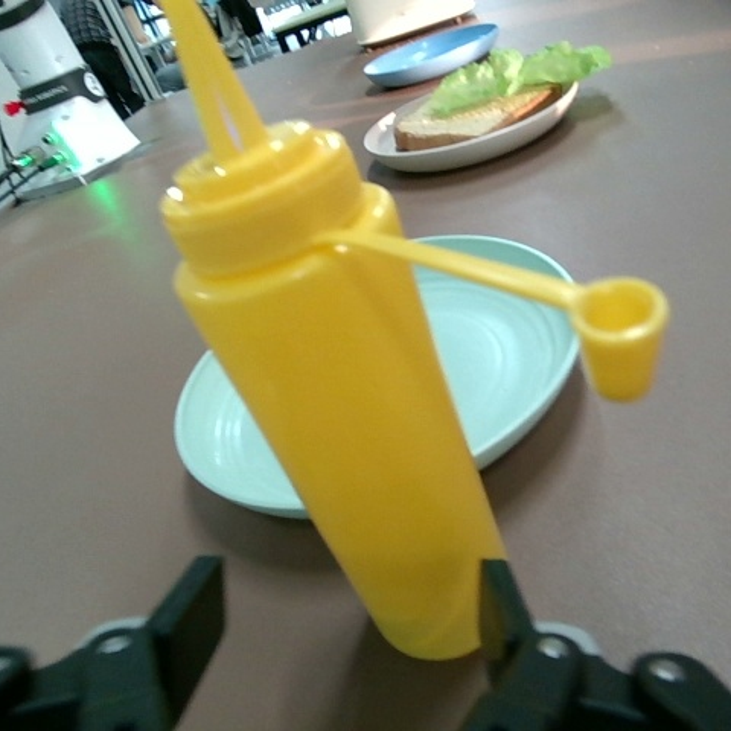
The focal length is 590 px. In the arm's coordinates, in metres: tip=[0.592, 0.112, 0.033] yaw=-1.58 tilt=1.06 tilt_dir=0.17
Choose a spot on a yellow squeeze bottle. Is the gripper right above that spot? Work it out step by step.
Yellow squeeze bottle: pixel (317, 331)
Where the gripper would land: (354, 582)
Gap right in the image ≈ 0.022 m, after correcting for the viewing angle (in raw pixels, the point is left of the landing spot)
Gap up in the image ≈ 0.002 m
Image right, in the arm's axes = (cos(yaw), sin(yaw)) = (cos(-1.58), sin(-1.58)) = (-0.009, -1.000)
Image up, in the arm's axes = (-sin(yaw), cos(yaw)) = (1.000, -0.009)
Move = gap right × image right + gap up × image up = 0.022 × (-0.009, -1.000) + 0.002 × (1.000, -0.009) = (0.002, -0.022) m
Goal = tip + move = (0.592, 0.112) + (0.002, -0.022) = (0.594, 0.090) m
Length of the move = √(0.002² + (-0.022)²) = 0.022 m
Lined up (within 0.02 m)? 0.022 ≥ 0.02, so no
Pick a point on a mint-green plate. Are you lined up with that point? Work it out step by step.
Mint-green plate: pixel (506, 346)
Where the gripper would land: (354, 582)
Gap right in the image ≈ 0.058 m
Gap up in the image ≈ 0.133 m
Image right, in the arm's axes = (cos(yaw), sin(yaw)) = (cos(-1.58), sin(-1.58)) = (-0.009, -1.000)
Image up, in the arm's axes = (-sin(yaw), cos(yaw)) = (1.000, -0.009)
Move = gap right × image right + gap up × image up = 0.058 × (-0.009, -1.000) + 0.133 × (1.000, -0.009) = (0.132, -0.059) m
Goal = tip + move = (0.592, 0.112) + (0.132, -0.059) = (0.724, 0.053) m
Length of the move = √(0.132² + (-0.059)²) = 0.145 m
Lined up (within 0.02 m)? 0.145 ≥ 0.02, so no
